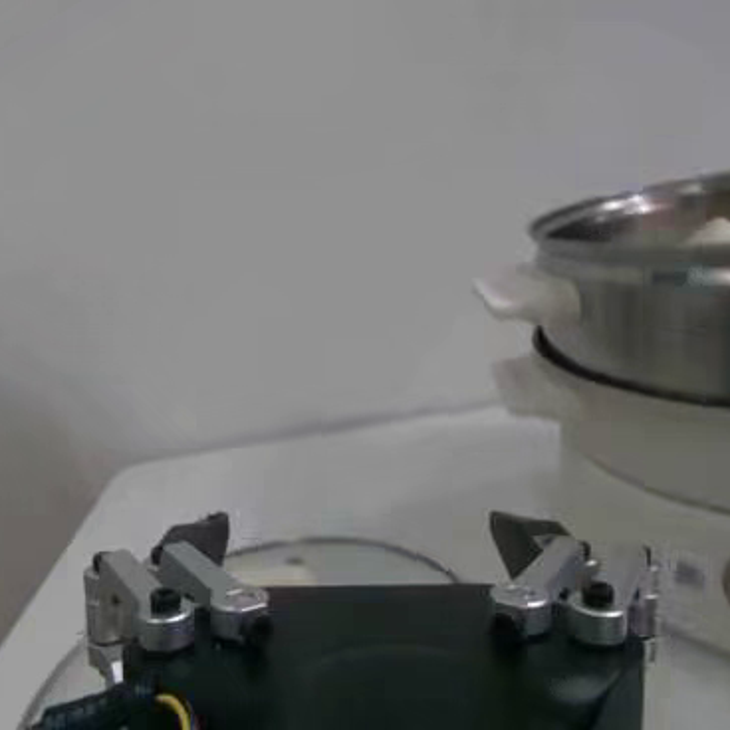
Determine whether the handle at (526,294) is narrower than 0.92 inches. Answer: no
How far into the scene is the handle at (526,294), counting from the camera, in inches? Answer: 14.1 inches
